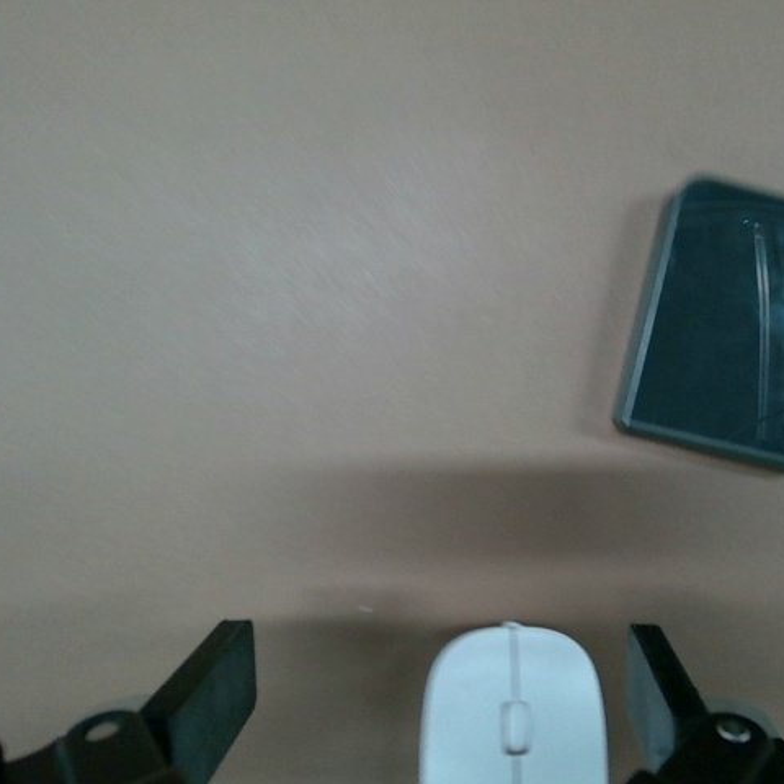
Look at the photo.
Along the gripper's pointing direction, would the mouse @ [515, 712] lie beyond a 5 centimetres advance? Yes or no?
No
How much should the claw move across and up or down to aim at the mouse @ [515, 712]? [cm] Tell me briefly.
Move 2.0 centimetres to the right and 3.4 centimetres down.
